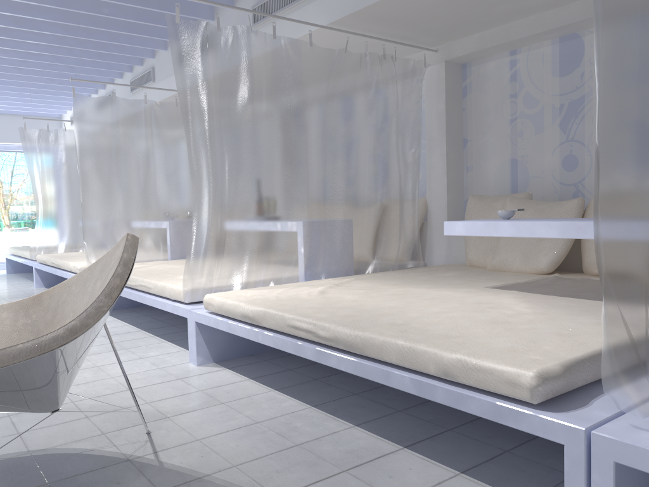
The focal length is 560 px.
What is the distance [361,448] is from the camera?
6.34ft

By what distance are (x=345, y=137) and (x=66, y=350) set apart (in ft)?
8.03

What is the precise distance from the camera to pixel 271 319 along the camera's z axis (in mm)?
2401

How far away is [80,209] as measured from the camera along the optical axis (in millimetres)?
6871

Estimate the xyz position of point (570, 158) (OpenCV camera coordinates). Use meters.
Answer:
(1.58, -0.55, 3.61)

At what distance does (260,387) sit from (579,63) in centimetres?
277

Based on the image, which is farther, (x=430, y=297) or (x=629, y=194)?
(x=430, y=297)

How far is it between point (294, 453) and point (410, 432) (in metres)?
0.44

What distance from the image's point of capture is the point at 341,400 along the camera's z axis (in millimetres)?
2422

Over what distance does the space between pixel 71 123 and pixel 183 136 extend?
434 centimetres

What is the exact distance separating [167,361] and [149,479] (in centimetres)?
144

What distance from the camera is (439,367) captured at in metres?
1.65

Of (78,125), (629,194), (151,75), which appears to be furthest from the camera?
(151,75)

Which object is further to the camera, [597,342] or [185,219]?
[185,219]

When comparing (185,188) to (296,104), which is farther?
(185,188)

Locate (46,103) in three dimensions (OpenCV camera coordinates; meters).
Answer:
(-4.04, -2.04, 8.17)

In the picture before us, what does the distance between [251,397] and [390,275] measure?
1.30 m

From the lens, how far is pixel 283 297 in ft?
8.83

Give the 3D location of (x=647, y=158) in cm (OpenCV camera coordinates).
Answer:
(83, -22, 144)

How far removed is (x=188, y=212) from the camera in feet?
17.6

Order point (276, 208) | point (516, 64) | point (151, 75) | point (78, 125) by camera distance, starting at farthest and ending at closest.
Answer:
point (151, 75) > point (78, 125) > point (516, 64) > point (276, 208)

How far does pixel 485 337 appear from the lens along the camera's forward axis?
5.88ft

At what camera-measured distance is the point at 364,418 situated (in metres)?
2.21
